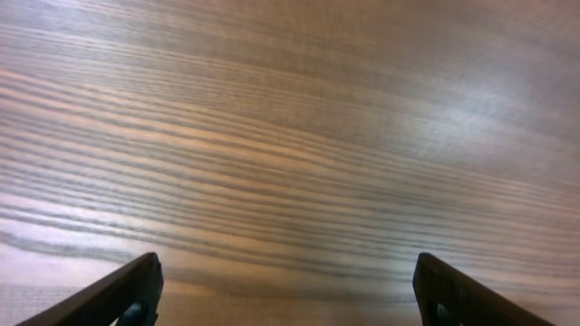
From the lens, the spot at [549, 268] is about 12.2 inches away.
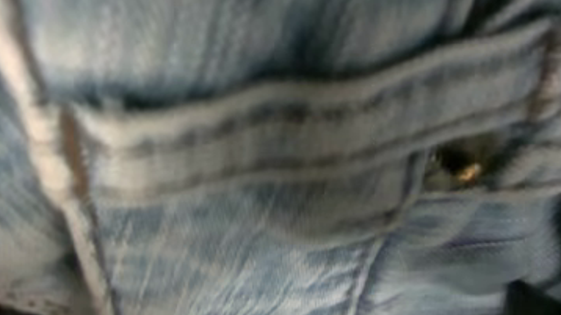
From the lens, the spot at [397, 61] is about 2.7 inches away.
